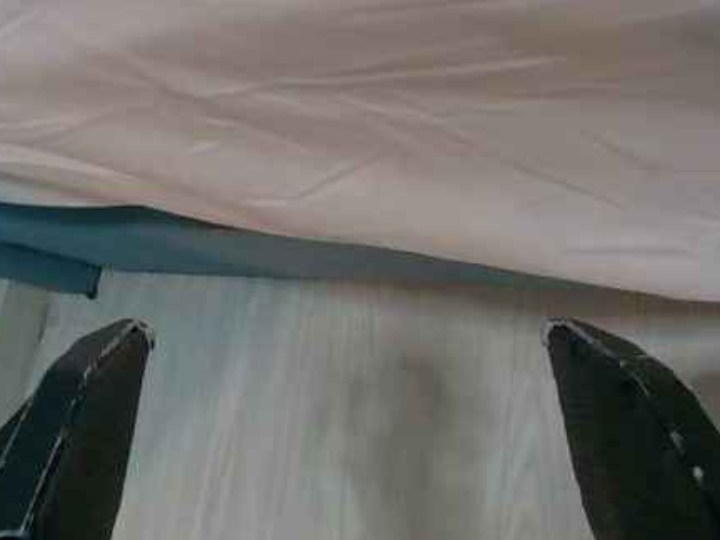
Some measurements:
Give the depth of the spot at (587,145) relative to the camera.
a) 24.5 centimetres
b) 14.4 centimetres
a
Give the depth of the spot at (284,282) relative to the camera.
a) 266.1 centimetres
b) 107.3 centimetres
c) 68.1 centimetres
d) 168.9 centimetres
c
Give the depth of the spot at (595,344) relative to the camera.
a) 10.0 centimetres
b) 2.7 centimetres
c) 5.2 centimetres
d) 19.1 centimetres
a
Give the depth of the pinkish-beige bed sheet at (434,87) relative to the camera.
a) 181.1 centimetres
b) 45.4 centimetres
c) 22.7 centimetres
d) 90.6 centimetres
c
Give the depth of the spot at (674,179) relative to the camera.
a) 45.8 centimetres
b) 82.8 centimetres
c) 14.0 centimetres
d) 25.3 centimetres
d
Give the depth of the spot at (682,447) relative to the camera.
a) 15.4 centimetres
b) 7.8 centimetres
b
